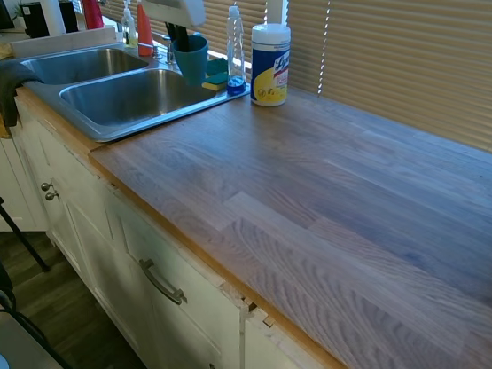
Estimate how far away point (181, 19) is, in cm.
72.8
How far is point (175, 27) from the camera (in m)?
0.776
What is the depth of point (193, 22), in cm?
70.2
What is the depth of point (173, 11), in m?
0.735
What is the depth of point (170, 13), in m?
0.748
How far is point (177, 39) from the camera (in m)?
0.796
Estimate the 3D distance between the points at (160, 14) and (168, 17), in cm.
3.2
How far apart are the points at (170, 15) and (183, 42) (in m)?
0.066
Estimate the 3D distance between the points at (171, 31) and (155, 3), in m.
0.065
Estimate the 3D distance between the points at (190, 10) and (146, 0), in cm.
17.1
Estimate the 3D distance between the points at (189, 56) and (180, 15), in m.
0.122
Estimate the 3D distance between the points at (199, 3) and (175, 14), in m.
0.071
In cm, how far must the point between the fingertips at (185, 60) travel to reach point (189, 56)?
1.6
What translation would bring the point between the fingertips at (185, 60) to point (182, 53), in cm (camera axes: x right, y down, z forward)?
-0.4, -0.9, -2.7
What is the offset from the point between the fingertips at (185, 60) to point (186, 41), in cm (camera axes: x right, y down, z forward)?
0.8, -3.4, -3.9
